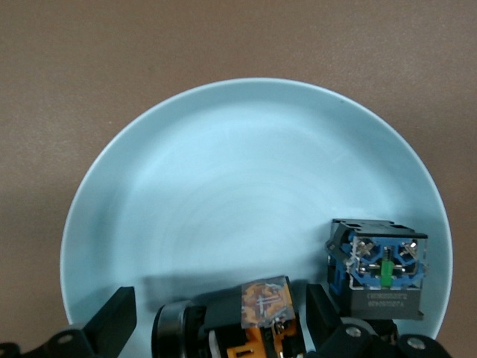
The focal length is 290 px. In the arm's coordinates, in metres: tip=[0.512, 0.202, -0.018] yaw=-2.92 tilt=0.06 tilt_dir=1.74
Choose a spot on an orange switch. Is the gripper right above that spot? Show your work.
Orange switch: at (262, 312)
Spot straight below the gripper: (222, 291)
Offset right in the image ≈ 0.020 m
Offset up in the image ≈ 0.011 m (measured parallel to the ground, though from here the point appears below the landing spot)
Image right, in the arm's axes = (cos(yaw), sin(yaw)) = (cos(-2.92), sin(-2.92)) = (-0.976, -0.220)
Image up, in the arm's axes = (-sin(yaw), cos(yaw)) = (0.220, -0.976)
Move = offset right × image right + offset up × image up = 0.020 × (-0.976, -0.220) + 0.011 × (0.220, -0.976) = (-0.017, -0.015) m
Target = tip + move = (0.512, 0.202) + (-0.017, -0.015) = (0.495, 0.187) m
Distance to move = √((-0.017)² + (-0.015)²) = 0.023 m
Lined up (within 0.02 m)? 0.023 ≥ 0.02, so no
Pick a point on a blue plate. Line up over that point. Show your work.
Blue plate: at (223, 148)
Spot straight below the gripper: (222, 291)
Offset right in the image ≈ 0.003 m
Offset up in the image ≈ 0.081 m
Image right, in the arm's axes = (cos(yaw), sin(yaw)) = (cos(-2.92), sin(-2.92)) = (-0.976, -0.220)
Image up, in the arm's axes = (-sin(yaw), cos(yaw)) = (0.220, -0.976)
Move = offset right × image right + offset up × image up = 0.003 × (-0.976, -0.220) + 0.081 × (0.220, -0.976) = (0.015, -0.080) m
Target = tip + move = (0.512, 0.202) + (0.015, -0.080) = (0.527, 0.122) m
Distance to move = √(0.015² + (-0.080)²) = 0.081 m
Lined up already (within 0.02 m)? 0.081 ≥ 0.02, so no
